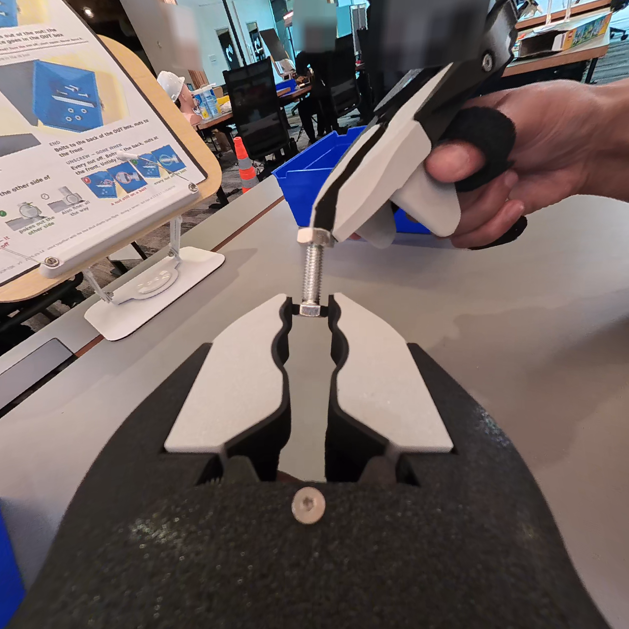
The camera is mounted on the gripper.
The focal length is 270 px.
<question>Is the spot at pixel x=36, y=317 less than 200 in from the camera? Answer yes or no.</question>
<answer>yes</answer>
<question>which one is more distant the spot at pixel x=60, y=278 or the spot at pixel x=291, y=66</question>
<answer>the spot at pixel x=291, y=66</answer>
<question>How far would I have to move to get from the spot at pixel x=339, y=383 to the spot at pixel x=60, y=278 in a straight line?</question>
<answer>15.1 in</answer>
